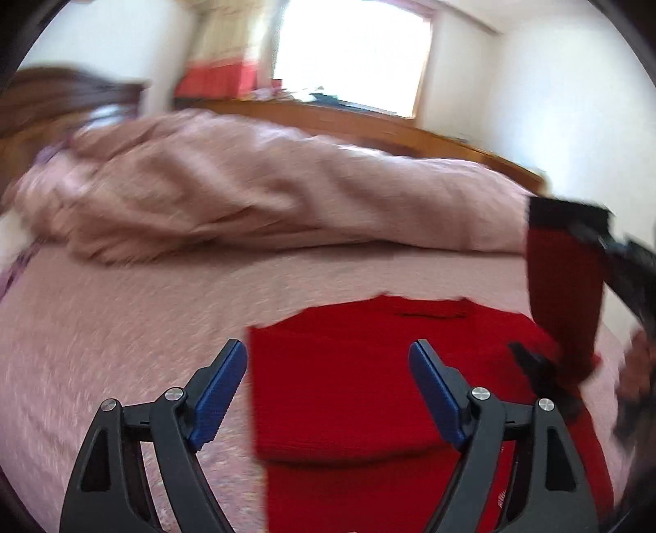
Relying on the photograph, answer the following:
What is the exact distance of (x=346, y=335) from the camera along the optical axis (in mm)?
272

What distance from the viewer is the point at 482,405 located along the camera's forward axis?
0.062 m

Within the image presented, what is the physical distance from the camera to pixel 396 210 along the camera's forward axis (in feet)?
1.284

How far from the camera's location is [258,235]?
14.26 inches

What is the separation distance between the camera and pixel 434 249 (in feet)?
1.636

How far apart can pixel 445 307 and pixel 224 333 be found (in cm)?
30.5

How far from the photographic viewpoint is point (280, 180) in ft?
1.090

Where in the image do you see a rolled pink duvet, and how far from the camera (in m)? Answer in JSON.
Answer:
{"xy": [246, 193], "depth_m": 0.325}

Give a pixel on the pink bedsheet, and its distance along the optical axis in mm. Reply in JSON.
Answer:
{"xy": [123, 349], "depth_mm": 210}

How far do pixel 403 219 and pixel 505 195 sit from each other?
425 millimetres

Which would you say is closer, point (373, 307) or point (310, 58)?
point (373, 307)

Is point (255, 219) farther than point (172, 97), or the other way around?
point (172, 97)

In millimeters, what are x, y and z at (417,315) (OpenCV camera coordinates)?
(122, 57, 322)

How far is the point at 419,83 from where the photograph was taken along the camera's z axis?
177.1cm

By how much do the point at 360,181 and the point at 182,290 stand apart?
0.303 metres

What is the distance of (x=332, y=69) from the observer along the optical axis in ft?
5.941

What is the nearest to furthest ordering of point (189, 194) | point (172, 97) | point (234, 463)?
point (234, 463) < point (189, 194) < point (172, 97)

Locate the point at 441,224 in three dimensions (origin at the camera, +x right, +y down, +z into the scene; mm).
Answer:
(211, -91, 427)

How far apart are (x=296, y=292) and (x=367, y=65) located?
2531mm

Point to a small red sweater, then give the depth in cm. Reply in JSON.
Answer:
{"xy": [361, 377], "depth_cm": 22.5}
